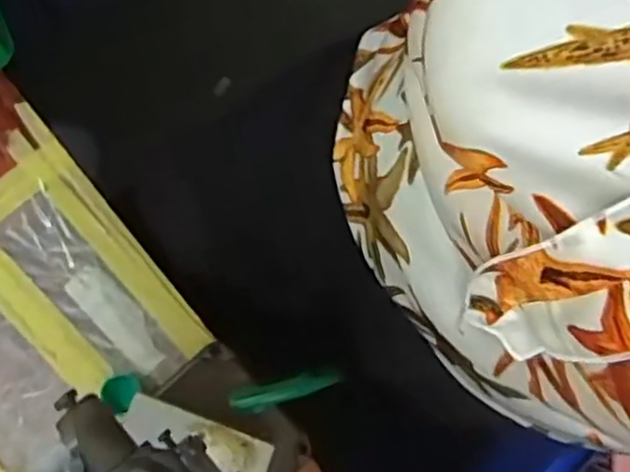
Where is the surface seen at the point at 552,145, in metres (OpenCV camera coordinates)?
(0.076, -0.030, 0.244)

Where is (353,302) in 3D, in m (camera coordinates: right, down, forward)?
(0.035, 0.065, 0.720)

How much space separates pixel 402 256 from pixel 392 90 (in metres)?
0.107

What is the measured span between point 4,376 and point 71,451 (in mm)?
226

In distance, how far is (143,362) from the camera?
1.886 feet

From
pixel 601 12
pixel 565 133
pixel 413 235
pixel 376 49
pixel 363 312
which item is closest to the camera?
pixel 601 12

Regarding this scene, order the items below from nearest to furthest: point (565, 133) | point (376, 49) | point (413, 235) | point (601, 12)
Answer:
point (601, 12) < point (565, 133) < point (413, 235) < point (376, 49)

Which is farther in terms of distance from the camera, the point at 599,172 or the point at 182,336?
the point at 182,336

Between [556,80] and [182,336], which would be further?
[182,336]

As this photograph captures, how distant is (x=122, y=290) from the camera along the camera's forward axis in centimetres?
58.3

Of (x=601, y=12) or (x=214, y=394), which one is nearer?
(x=601, y=12)

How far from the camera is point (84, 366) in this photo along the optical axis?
56.6 centimetres

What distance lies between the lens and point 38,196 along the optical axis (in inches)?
22.75

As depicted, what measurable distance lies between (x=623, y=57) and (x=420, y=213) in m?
0.230

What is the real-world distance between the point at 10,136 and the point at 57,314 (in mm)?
161

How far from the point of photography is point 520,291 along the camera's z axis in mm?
315

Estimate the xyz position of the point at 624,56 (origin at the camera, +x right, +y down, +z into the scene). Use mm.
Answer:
(86, -51, 214)

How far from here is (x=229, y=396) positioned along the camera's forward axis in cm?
55.5

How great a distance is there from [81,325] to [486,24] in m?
0.438

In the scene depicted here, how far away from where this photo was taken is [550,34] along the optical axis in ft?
0.753

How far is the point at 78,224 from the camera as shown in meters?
0.585

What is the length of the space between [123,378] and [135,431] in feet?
0.222

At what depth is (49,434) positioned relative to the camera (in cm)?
55.6
